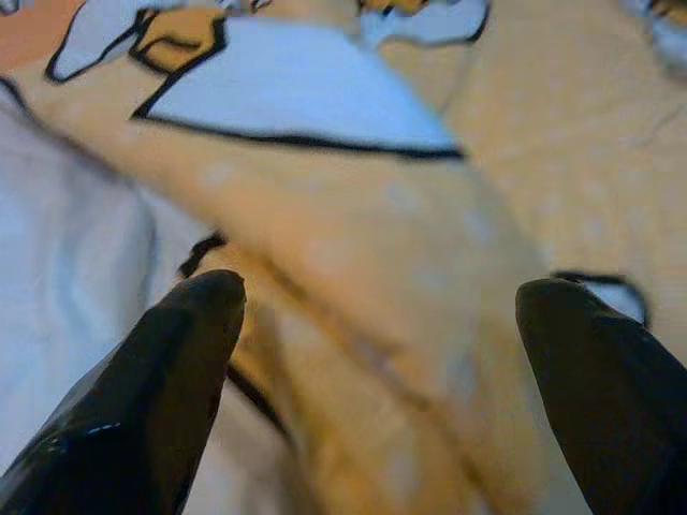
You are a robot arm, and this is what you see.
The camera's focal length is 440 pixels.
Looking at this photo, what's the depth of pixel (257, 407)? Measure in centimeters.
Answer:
around 13.8 cm
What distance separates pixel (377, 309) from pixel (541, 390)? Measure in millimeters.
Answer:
around 45 mm
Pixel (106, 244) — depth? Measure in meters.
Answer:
around 0.195 m
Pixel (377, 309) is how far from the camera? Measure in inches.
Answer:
around 4.7 in
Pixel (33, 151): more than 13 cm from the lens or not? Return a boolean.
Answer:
true
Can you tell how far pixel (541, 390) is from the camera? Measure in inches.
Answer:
around 3.7 in
